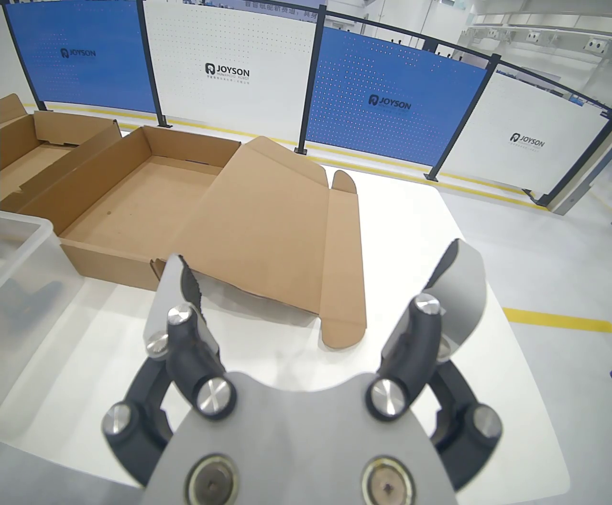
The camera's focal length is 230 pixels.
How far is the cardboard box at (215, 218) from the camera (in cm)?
36.4
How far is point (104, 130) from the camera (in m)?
0.428
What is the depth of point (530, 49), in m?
2.107
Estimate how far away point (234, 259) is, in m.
0.287
